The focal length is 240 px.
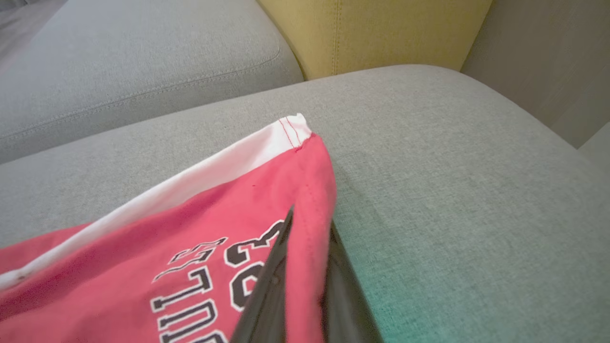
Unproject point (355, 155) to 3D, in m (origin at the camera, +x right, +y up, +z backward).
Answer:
(0.038, 0.027, -0.179)

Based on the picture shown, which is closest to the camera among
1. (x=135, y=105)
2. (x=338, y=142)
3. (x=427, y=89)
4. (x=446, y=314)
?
(x=446, y=314)

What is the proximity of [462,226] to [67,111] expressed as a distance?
501 millimetres

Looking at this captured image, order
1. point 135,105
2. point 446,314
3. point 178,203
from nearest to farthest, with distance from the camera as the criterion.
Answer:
point 446,314
point 178,203
point 135,105

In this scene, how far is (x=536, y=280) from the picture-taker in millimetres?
123

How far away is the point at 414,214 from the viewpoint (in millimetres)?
147

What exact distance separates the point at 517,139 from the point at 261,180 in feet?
0.69

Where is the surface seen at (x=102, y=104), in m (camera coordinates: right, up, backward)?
(-0.298, 0.129, -0.336)

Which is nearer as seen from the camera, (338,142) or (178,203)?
(178,203)

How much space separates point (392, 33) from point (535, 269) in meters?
0.36

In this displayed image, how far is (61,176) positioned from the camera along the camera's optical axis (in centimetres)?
18.8

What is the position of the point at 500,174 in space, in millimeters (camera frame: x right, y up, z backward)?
(139, 12, -165)

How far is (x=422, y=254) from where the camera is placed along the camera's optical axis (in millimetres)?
133

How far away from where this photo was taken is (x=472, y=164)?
0.17m

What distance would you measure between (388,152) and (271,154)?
8.9cm

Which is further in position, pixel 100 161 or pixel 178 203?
pixel 100 161

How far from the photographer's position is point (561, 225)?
14.1 centimetres

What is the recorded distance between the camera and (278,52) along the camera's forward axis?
1.288 feet

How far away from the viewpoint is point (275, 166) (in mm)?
150

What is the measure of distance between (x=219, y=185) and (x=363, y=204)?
0.304ft

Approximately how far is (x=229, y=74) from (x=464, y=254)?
0.38 meters

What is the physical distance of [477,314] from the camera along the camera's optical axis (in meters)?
0.12

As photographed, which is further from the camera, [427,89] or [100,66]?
[100,66]
